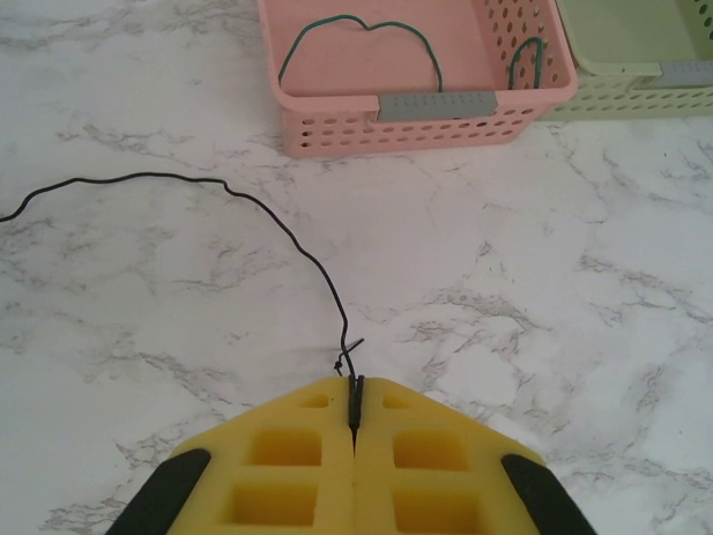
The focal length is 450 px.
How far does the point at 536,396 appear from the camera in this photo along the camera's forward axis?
0.326 meters

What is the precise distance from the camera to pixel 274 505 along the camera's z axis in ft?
0.203

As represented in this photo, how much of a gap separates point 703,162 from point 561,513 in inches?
18.77

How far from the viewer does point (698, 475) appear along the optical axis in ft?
1.074

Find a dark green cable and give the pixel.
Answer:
(364,25)

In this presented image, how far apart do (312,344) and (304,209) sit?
10.1 cm

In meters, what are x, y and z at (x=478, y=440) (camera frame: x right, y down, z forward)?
(0.019, 0.026, 0.069)

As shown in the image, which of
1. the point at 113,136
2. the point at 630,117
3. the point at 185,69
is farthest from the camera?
the point at 630,117

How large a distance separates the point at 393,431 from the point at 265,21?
286mm

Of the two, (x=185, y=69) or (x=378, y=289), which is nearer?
(x=378, y=289)

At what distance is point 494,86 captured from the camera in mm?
392

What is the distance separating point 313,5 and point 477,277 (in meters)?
0.275

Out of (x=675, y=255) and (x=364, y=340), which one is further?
(x=675, y=255)

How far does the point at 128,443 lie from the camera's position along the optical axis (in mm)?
280

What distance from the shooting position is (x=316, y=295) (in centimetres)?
32.4

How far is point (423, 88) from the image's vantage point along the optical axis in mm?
382

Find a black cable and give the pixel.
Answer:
(286, 229)

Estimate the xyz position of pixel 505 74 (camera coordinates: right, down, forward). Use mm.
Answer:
(127, -164, 381)

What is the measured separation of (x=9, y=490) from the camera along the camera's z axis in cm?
26.4
